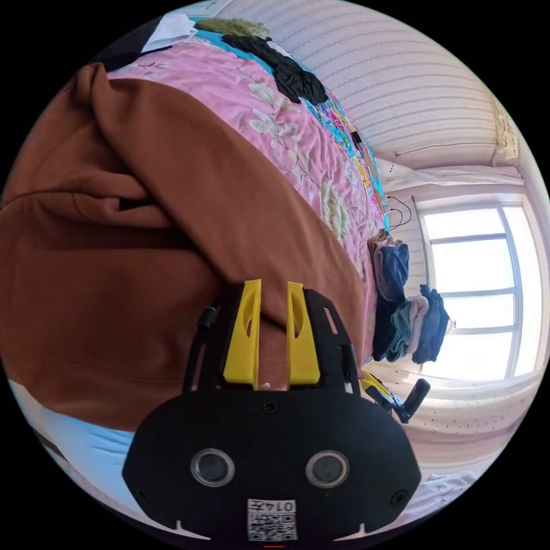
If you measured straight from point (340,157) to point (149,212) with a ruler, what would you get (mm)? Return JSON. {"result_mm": 612}
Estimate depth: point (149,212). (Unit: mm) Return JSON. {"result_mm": 94}
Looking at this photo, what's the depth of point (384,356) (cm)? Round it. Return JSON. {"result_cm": 59}
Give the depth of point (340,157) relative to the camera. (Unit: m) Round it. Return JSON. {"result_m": 0.45}
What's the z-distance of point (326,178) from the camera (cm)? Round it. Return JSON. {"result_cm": 38}
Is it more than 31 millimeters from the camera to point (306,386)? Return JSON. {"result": true}
